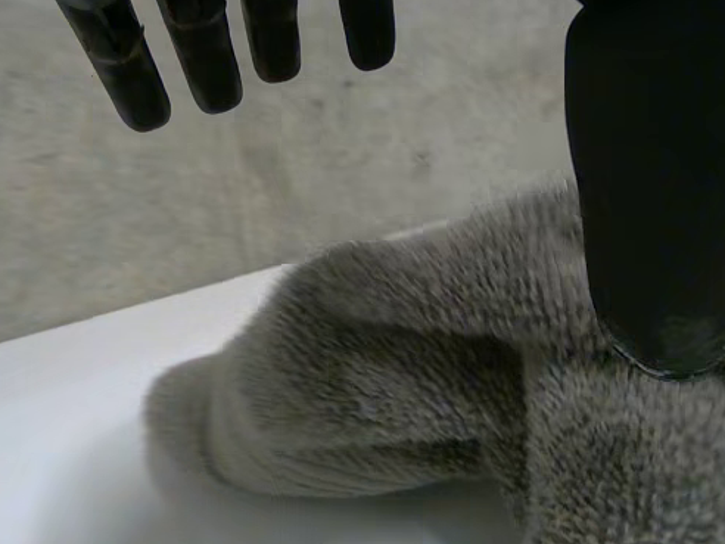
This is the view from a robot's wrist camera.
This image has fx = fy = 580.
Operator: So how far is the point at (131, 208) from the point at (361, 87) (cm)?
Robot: 26.1 cm
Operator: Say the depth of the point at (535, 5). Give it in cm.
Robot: 68.8 cm
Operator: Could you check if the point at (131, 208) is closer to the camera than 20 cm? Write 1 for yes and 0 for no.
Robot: 0
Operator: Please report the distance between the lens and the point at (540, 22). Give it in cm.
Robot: 69.5 cm
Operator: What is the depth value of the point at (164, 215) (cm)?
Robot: 53.3 cm
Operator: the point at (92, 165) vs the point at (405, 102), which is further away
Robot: the point at (405, 102)
